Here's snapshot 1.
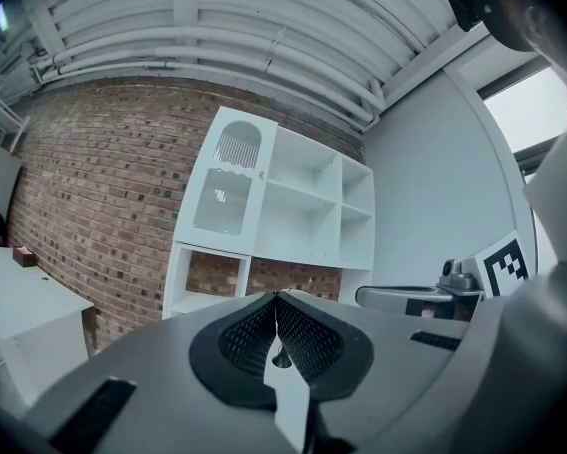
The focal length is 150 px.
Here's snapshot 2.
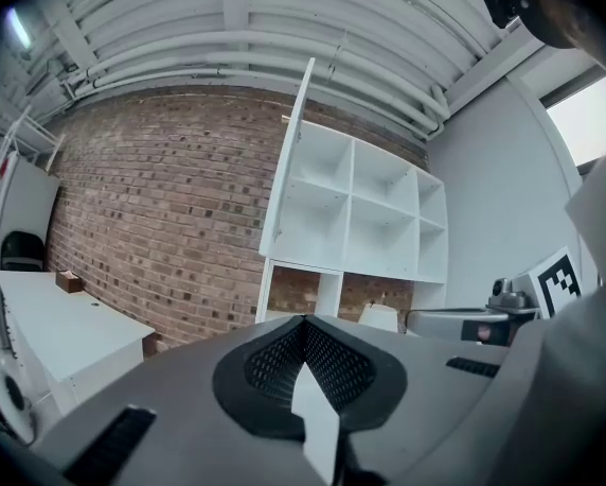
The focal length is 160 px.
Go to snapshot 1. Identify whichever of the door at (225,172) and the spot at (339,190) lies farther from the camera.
The spot at (339,190) is the farther one.
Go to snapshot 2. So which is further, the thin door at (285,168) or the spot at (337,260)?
That would be the spot at (337,260).
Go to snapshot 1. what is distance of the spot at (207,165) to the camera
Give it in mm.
526 mm, roughly.
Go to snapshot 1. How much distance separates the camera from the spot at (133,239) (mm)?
About 618 mm.
